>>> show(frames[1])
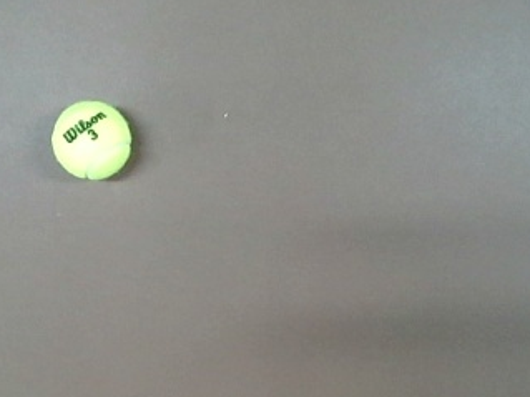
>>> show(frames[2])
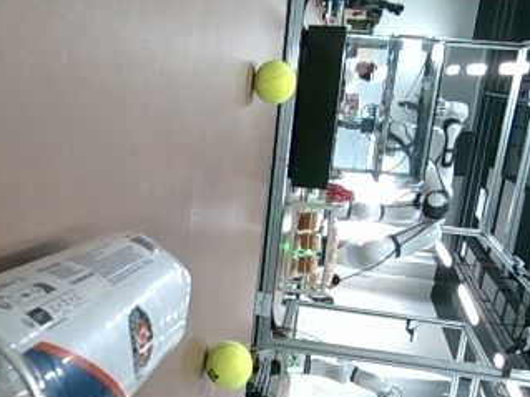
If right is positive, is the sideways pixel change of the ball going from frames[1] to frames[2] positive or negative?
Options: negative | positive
positive
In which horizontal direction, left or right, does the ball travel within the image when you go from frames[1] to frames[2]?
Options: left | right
right
